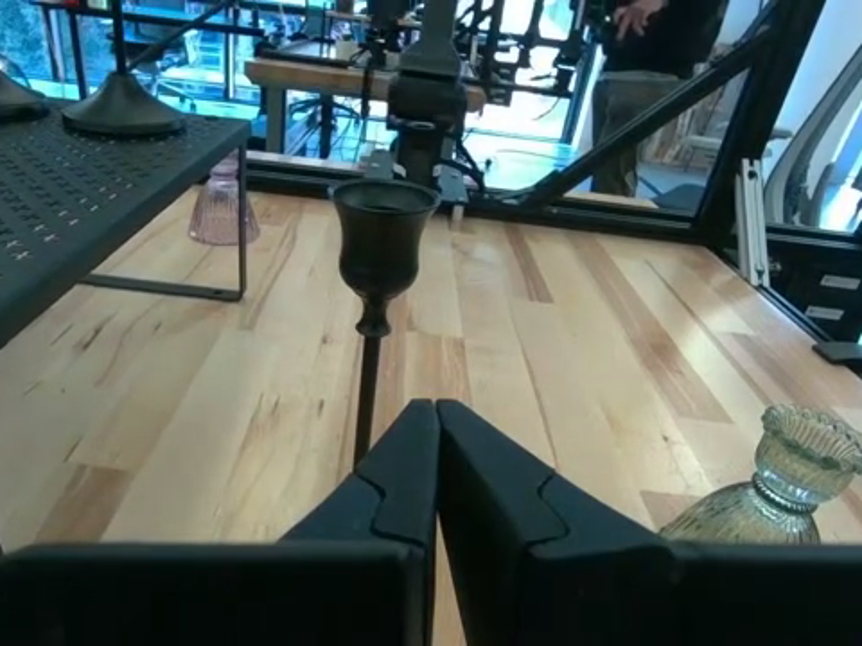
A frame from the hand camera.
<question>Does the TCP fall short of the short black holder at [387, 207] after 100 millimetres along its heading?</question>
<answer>No.</answer>
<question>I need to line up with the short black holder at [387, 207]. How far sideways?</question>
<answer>10 millimetres left.</answer>
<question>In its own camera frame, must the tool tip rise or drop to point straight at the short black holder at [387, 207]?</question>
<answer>Up.</answer>
